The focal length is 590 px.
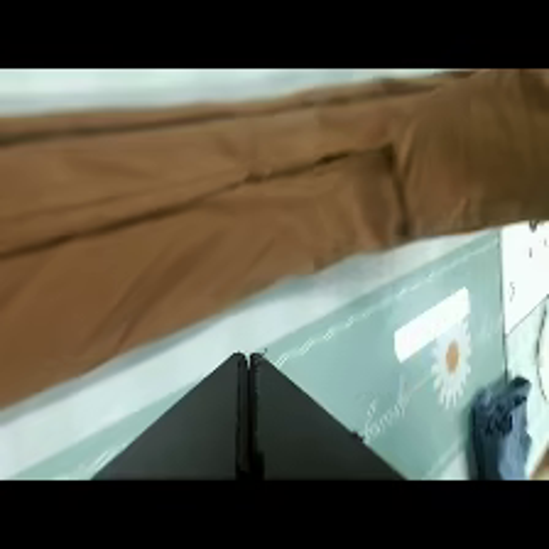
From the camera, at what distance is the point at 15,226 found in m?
0.305

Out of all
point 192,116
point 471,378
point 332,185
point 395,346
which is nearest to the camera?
point 192,116

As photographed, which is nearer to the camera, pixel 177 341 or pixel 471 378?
pixel 177 341

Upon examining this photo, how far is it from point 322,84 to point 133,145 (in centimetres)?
20.9

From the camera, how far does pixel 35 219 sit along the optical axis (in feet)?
1.025

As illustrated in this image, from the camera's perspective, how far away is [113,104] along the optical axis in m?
0.343

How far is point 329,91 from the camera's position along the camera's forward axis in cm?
50.5

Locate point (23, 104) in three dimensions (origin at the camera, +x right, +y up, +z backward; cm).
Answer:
(-12.1, 9.4, -30.7)

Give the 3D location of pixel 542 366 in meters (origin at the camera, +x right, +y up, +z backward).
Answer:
(0.509, -0.147, -1.042)

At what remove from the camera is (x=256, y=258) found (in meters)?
0.447

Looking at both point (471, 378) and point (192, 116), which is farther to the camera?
point (471, 378)

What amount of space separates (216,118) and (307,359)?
0.716 ft

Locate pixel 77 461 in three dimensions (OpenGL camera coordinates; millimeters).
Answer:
(-105, -105, -345)

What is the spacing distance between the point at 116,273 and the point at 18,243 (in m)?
0.063

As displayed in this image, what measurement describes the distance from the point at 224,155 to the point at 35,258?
6.16 inches

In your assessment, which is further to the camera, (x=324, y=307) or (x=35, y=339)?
(x=324, y=307)

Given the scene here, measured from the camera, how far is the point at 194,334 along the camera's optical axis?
0.408m

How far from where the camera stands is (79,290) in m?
0.337

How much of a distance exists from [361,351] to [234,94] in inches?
11.01

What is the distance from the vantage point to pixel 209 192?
16.00 inches

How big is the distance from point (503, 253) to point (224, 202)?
58.5cm

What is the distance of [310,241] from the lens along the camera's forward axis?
19.49 inches

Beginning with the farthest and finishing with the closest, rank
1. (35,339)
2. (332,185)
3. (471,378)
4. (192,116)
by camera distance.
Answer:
1. (471,378)
2. (332,185)
3. (192,116)
4. (35,339)
